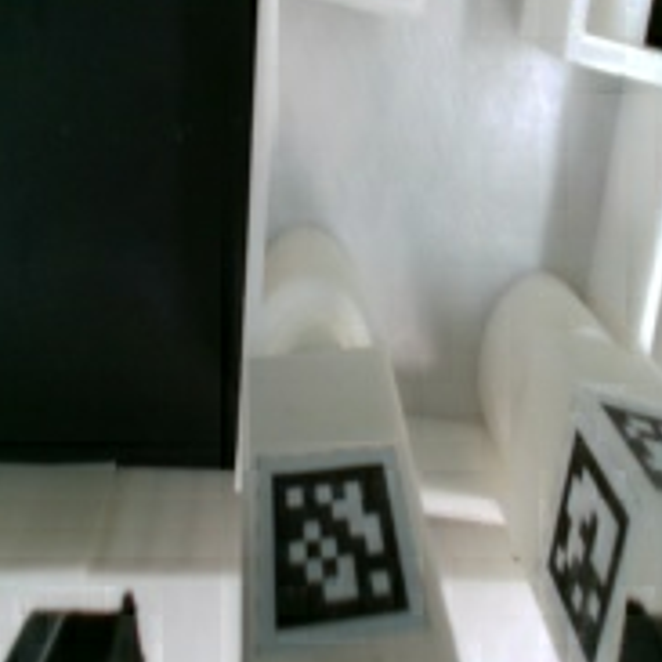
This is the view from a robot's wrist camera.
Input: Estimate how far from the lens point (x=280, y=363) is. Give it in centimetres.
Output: 11.8 centimetres
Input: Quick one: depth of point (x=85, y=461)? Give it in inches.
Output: 6.6 inches
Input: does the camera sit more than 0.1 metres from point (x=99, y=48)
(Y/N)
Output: Y
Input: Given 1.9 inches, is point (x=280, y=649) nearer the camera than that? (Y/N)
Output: N
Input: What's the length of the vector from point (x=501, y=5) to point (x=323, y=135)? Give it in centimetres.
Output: 5.1 centimetres
